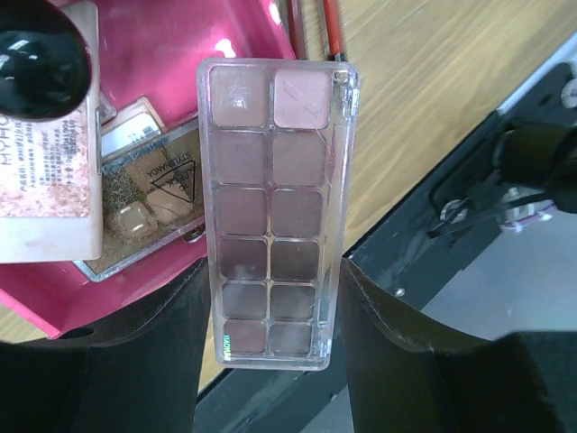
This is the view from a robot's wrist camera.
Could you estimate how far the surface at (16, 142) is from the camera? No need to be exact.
13 cm
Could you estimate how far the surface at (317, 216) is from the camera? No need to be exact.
13 cm
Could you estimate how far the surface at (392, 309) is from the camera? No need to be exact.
9 cm
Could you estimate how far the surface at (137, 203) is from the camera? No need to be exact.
17 cm
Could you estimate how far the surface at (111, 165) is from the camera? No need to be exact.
16 cm
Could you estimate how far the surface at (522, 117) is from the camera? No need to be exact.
35 cm
